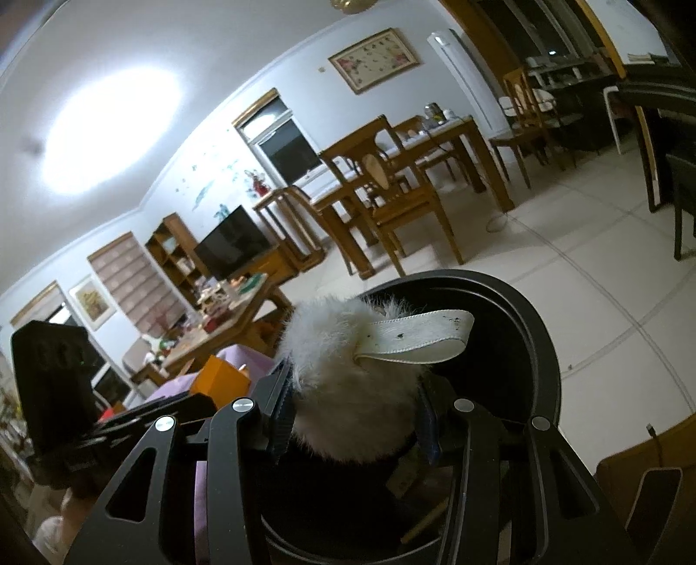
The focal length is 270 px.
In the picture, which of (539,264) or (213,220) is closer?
(539,264)

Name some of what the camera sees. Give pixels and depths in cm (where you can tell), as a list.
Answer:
- orange wrapper (220,376)
- white strap (417,336): 9.2 cm
- black trash bin (540,348)

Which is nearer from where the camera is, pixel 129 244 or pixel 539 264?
pixel 539 264

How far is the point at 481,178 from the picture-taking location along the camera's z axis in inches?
93.39

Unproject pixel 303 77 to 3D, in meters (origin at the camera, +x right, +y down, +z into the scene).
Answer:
(-0.587, -2.772, 2.656)

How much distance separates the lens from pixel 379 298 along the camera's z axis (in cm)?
26.6

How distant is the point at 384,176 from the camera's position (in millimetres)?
1382

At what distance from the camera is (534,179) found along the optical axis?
1824 mm

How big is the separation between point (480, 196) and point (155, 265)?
494.4cm

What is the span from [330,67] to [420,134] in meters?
2.047

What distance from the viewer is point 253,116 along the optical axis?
301.2 centimetres

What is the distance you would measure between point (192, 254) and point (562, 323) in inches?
179.49

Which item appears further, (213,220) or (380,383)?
(213,220)

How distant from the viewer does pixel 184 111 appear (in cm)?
240.7

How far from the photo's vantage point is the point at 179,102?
85.46 inches

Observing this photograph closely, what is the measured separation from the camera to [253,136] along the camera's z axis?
3186mm

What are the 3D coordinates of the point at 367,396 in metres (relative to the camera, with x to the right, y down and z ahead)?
(0.007, 0.039, 0.095)

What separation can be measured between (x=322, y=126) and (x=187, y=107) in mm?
1854
